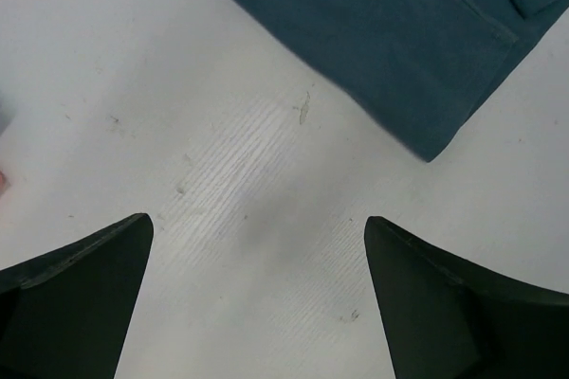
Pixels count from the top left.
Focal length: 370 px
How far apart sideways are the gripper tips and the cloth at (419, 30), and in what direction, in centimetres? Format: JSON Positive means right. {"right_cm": 13.4}
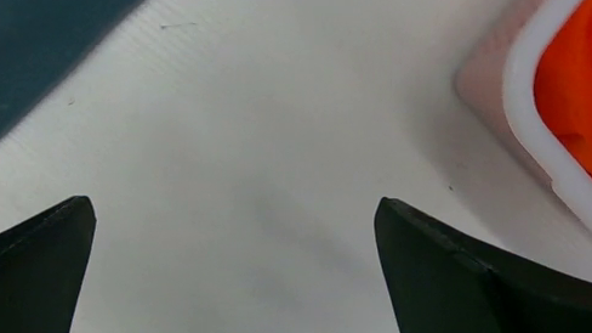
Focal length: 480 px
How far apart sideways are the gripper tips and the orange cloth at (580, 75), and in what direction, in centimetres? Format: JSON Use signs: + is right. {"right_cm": 15.6}
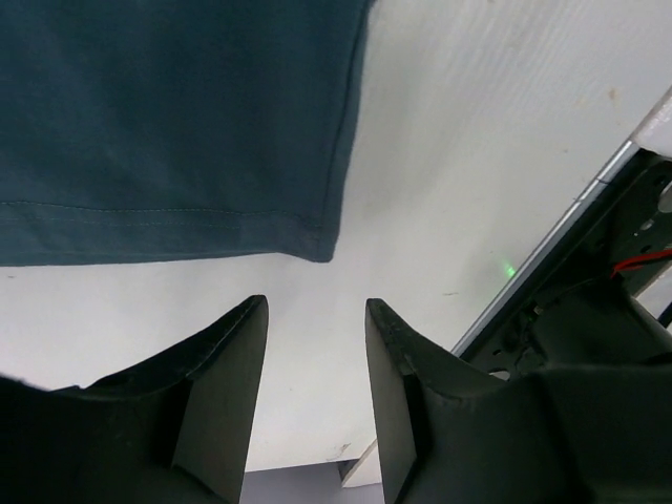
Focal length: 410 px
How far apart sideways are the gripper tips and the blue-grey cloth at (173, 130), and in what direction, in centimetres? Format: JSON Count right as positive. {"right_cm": -4.5}
